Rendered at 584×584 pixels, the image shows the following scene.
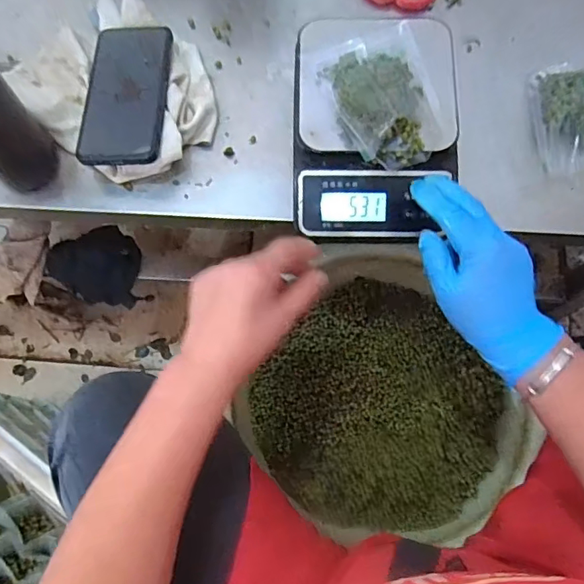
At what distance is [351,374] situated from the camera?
61.8 cm

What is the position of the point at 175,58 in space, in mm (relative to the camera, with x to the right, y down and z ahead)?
(-121, -240, 560)

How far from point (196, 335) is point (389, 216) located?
0.737ft

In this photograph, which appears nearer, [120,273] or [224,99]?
[224,99]

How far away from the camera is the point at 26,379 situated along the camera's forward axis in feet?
2.954

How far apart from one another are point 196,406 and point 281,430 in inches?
11.86

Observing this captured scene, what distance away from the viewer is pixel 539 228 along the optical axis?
1.672ft

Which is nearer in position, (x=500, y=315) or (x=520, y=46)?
(x=500, y=315)

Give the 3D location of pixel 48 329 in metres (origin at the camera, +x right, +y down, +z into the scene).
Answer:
(-0.446, 0.072, 0.932)

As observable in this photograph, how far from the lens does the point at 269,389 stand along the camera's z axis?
63.6 cm

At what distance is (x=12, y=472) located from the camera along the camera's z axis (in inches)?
23.12

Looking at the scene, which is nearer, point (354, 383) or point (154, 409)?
point (154, 409)

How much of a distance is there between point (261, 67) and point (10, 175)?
0.276 meters

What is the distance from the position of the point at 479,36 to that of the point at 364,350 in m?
0.370

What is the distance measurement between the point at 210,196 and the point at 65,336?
557 mm

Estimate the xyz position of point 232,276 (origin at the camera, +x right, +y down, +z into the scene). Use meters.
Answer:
(-0.043, -0.010, 0.371)

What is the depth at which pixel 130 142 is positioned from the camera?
19.82 inches

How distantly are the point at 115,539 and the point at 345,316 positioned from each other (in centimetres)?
41.8

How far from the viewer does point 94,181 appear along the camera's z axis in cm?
53.0

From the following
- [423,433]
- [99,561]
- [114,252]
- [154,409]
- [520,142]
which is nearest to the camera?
[99,561]

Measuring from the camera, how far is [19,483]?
60.0cm

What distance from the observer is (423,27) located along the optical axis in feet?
1.636

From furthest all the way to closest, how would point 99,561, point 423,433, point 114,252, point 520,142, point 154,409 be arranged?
point 114,252, point 423,433, point 520,142, point 154,409, point 99,561
